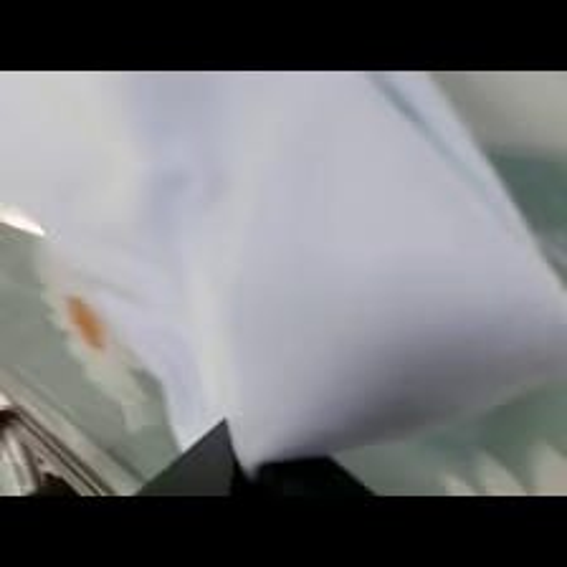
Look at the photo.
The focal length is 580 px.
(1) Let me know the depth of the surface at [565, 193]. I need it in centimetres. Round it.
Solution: 13 cm
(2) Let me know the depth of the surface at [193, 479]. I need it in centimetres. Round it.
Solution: 14 cm
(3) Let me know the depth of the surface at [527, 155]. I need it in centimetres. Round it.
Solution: 14 cm
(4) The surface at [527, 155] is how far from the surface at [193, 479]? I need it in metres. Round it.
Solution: 0.11 m
